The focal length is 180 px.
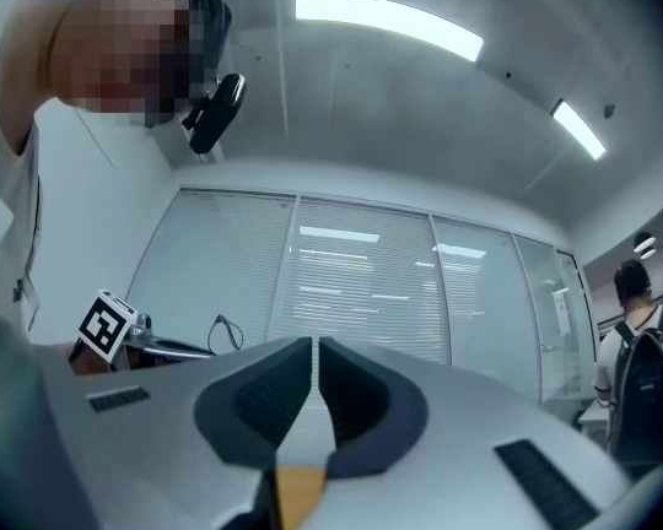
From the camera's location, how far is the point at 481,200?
1638 mm

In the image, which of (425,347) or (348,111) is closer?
(425,347)

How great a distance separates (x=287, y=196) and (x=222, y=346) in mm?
1101

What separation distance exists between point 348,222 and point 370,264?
34.1 centimetres

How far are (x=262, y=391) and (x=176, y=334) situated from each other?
1.221 m

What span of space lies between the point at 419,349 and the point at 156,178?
8.093 ft

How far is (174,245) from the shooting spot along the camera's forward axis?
1050 millimetres

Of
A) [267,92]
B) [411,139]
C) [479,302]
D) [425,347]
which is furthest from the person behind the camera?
[411,139]

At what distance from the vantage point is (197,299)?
949mm

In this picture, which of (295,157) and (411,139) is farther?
(411,139)

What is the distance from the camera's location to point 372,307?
108.8 centimetres

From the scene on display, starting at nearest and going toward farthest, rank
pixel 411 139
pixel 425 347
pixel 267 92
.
pixel 425 347 → pixel 267 92 → pixel 411 139

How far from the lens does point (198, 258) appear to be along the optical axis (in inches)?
41.22

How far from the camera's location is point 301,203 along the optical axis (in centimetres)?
131.5

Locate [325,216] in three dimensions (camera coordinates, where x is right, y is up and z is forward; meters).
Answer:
(-0.037, 0.347, 1.293)

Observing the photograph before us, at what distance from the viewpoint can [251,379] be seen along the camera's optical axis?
0.223 ft

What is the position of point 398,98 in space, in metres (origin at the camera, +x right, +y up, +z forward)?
(0.743, 1.703, 1.452)

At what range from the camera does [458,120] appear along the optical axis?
59.81 inches

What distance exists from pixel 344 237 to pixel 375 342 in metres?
0.686

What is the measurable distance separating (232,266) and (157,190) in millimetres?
1200

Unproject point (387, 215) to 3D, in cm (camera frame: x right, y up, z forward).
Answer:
(43.4, 37.7, 137.3)

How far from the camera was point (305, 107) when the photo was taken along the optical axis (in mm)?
1470

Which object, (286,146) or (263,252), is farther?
(286,146)
